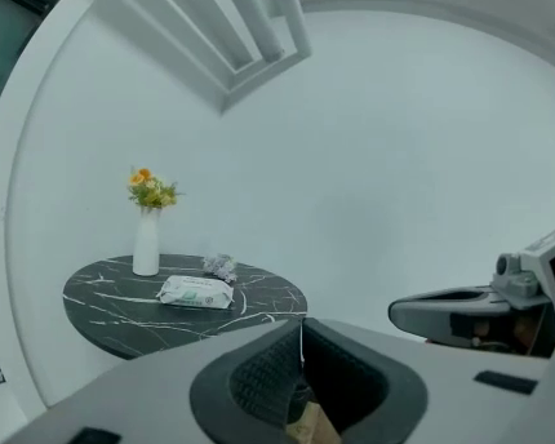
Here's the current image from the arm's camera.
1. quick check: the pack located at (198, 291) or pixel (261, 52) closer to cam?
the pack located at (198, 291)
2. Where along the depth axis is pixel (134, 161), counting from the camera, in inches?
30.1 inches
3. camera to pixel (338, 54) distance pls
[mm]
918 millimeters
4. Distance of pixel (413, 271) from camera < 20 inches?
no
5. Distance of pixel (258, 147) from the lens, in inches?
41.9 inches
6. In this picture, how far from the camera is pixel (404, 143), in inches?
29.8 inches
